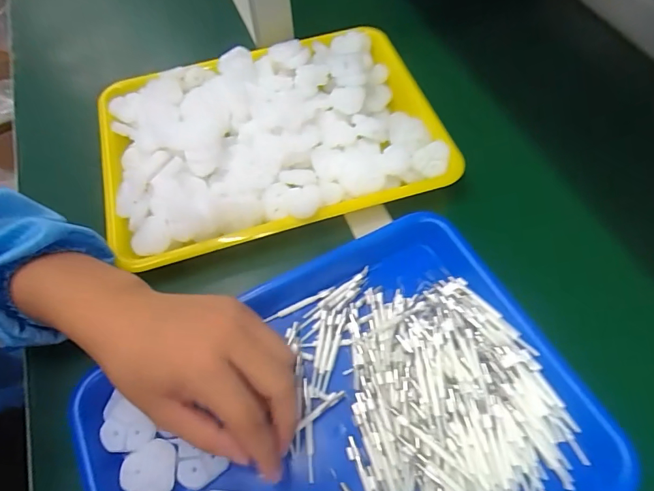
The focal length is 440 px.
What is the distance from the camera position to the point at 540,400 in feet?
1.017

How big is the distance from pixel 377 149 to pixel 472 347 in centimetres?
20.4

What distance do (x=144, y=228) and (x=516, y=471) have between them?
1.135ft

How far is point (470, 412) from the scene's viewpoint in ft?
0.976

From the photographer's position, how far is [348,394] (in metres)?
0.330

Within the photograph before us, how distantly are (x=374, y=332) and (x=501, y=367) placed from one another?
0.095m

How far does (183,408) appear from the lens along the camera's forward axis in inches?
10.75

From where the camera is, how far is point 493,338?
338mm

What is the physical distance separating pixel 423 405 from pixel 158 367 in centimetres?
17.6

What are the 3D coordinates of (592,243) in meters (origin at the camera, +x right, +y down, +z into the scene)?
(0.370, -0.002, 0.610)

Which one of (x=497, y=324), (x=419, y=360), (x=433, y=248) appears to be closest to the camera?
(x=419, y=360)

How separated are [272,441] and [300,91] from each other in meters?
0.328

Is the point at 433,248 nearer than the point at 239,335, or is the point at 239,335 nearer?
the point at 239,335

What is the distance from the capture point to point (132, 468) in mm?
298

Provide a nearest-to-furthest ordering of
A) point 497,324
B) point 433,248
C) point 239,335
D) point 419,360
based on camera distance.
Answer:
point 239,335, point 419,360, point 497,324, point 433,248

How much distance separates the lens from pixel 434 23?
1080 mm

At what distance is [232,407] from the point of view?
10.37 inches

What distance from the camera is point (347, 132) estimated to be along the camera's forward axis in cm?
43.5

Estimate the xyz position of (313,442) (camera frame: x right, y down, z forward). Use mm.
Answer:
(-10, 142, 316)

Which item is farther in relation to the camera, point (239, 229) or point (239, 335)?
point (239, 229)

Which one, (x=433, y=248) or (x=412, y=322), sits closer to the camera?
(x=412, y=322)

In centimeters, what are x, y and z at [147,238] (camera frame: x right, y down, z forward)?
(-15.9, -0.6, 38.7)

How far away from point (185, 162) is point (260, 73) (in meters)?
0.121
